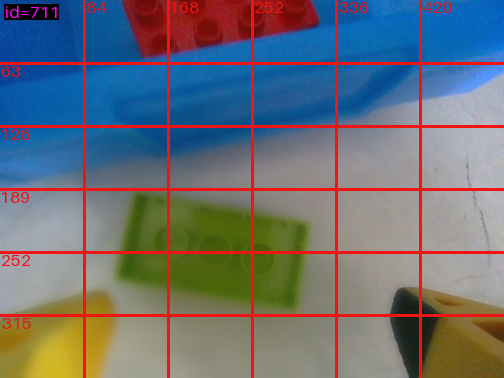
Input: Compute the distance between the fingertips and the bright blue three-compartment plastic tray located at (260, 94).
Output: Measured at the fingertips, my distance to the bright blue three-compartment plastic tray located at (260, 94) is 2.4 in.
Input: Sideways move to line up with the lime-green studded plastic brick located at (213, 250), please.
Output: The left/right displacement of the lime-green studded plastic brick located at (213, 250) relative to the tool tip is 0.6 in to the left.
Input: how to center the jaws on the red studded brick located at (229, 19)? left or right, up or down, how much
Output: Before approaching the red studded brick located at (229, 19), the arm must first move 0.3 in to the left and 3.1 in up.
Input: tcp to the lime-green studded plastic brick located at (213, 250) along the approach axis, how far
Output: Depth-wise, along the approach, the lime-green studded plastic brick located at (213, 250) lies in front of the fingers by 0.9 in.
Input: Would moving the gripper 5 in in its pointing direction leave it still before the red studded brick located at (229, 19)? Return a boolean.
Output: False
